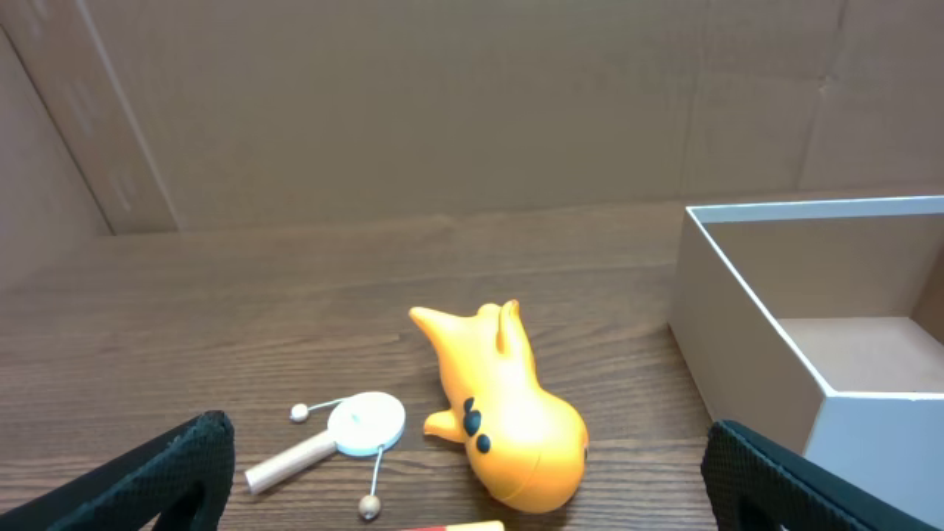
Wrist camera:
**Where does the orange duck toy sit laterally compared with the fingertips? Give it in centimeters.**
right 1.5

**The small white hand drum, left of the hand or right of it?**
left

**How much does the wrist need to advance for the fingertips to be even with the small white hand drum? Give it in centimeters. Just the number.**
16.2

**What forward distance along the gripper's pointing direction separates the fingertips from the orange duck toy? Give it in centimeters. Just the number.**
11.6

